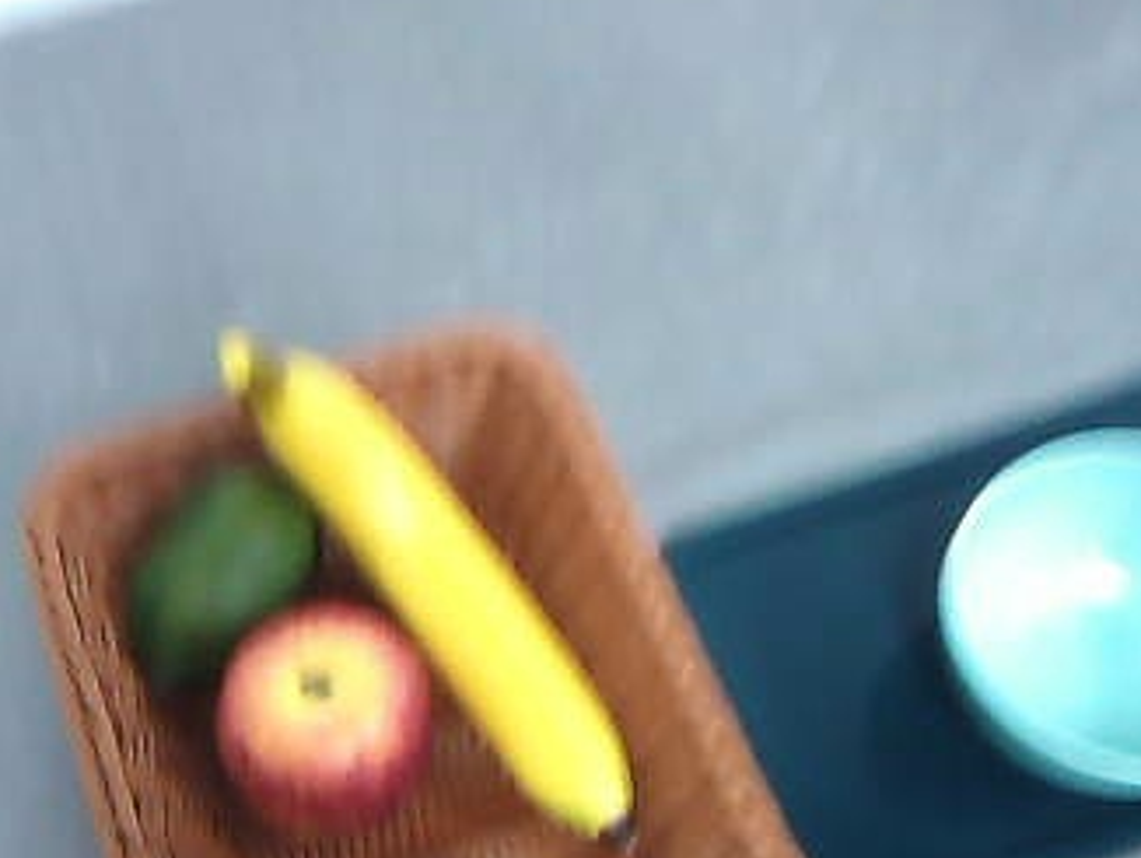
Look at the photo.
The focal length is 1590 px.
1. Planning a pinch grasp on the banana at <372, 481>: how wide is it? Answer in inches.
The width across the banana at <372, 481> works out to 1.6 in.
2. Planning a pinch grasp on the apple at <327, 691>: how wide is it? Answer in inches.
The width across the apple at <327, 691> works out to 2.6 in.
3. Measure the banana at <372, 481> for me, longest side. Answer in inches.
Taking its longest dimension, the banana at <372, 481> measures about 7.5 in.
